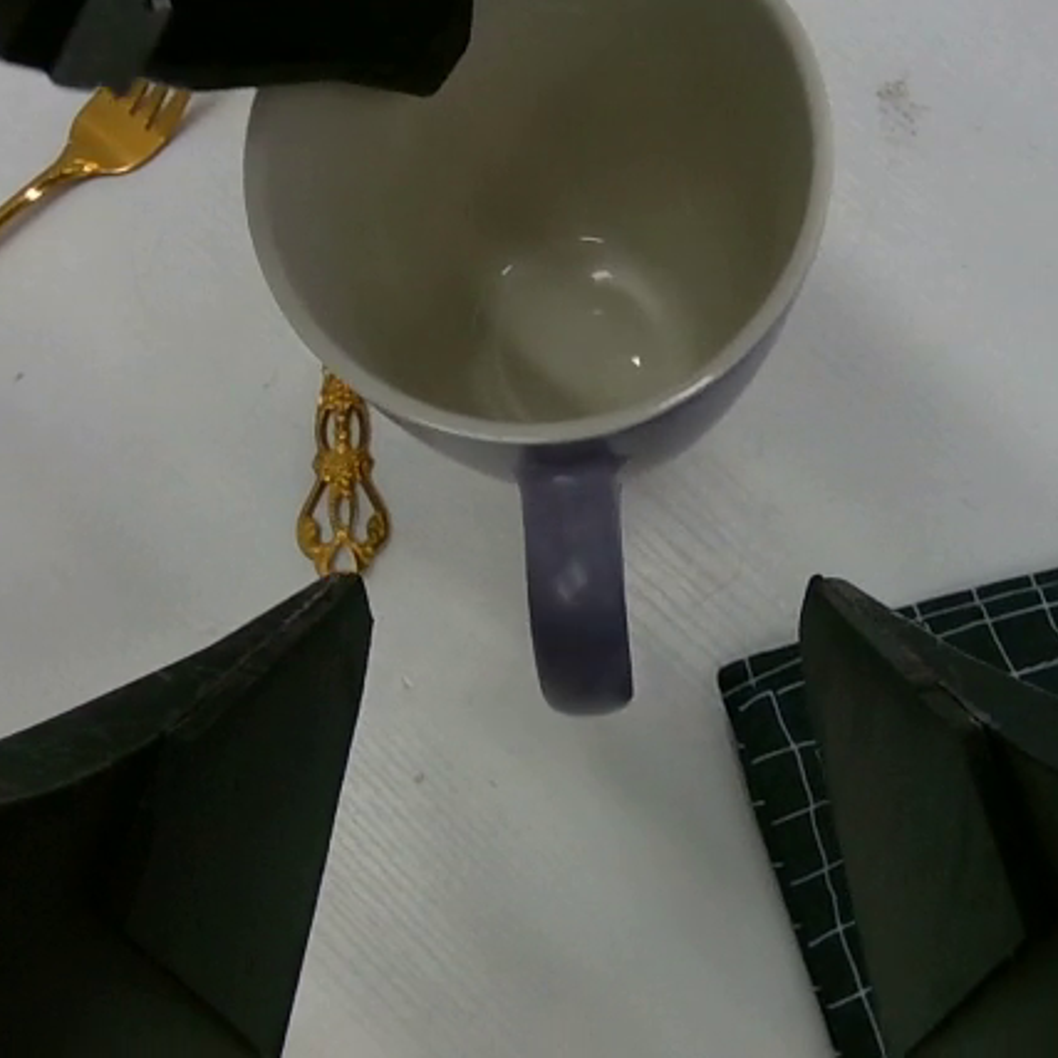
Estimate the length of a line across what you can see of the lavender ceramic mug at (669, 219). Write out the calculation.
Actual size ≈ 7.3 cm
Opposite edges: (385, 413), (826, 113)
Apparent size = √((826 - 385)² + (413 - 113)²) = 533 px
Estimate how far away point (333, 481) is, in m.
0.275
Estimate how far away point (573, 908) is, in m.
0.258
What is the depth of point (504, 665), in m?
0.268
